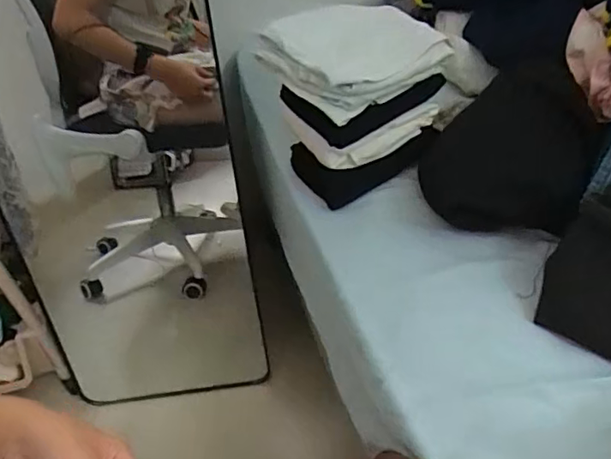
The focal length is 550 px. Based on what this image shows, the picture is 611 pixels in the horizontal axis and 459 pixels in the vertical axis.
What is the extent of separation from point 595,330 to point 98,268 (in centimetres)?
145.7

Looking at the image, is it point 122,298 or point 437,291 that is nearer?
point 437,291

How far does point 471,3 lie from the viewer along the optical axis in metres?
0.774

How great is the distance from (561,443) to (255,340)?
1134 millimetres

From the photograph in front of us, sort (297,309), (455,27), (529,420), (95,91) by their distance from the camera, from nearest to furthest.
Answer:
(529,420) → (455,27) → (297,309) → (95,91)

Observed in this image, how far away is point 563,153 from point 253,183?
527mm

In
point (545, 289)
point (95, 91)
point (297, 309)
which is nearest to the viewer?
point (545, 289)

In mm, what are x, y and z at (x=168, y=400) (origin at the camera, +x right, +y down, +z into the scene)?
(-266, 332, 1081)

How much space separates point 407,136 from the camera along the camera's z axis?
663 mm

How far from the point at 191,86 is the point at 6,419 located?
90.7cm

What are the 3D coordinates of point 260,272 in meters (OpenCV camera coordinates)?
(-0.081, 0.079, 1.013)

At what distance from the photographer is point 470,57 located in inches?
30.32

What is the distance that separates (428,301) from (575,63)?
0.331 metres

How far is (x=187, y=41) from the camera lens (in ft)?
4.330

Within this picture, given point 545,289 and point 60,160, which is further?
point 60,160

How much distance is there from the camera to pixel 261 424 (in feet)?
3.468

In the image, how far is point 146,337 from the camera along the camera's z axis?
157.5cm

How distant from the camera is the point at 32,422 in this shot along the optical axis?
422 mm

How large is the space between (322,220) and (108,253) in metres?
1.117

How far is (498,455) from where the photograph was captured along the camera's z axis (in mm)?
454

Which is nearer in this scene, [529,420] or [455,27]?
[529,420]

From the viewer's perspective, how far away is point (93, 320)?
1.598 metres

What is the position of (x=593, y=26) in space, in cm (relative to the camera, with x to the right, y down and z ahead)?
(34.7, -24.4, 64.2)
